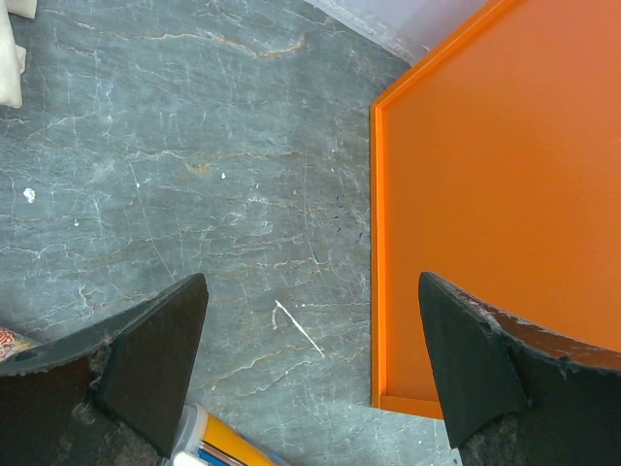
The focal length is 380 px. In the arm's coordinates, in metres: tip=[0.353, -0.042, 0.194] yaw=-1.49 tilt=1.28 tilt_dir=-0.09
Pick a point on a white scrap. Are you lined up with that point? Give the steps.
White scrap: pixel (278, 305)
Where the gripper would land, going straight down: (197, 328)
Gap right in the picture ≈ 0.070 m
Gap up in the picture ≈ 0.023 m
Picture right, in the arm's axes = (cos(yaw), sin(yaw)) = (cos(-1.49), sin(-1.49)) = (0.081, -0.997)
Picture up, in the arm's axes = (-sin(yaw), cos(yaw)) = (0.997, 0.081)
Move = gap right × picture right + gap up × picture up = 0.070 × (0.081, -0.997) + 0.023 × (0.997, 0.081) = (0.029, -0.068) m
New position = tip + move = (0.353, -0.042) + (0.029, -0.068) = (0.382, -0.110) m
Distance to move = √(0.029² + (-0.068)²) = 0.074 m
Lined up (within 0.02 m)? 0.074 ≥ 0.02, so no
